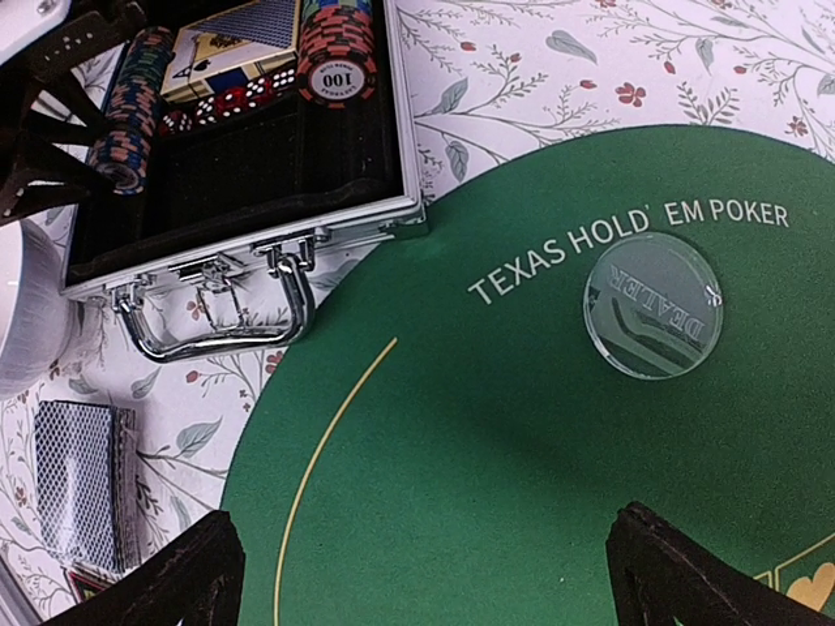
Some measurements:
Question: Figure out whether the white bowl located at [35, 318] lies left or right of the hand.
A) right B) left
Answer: B

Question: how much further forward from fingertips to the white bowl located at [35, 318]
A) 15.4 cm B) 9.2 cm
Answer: B

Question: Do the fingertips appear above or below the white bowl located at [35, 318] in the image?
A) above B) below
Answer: B

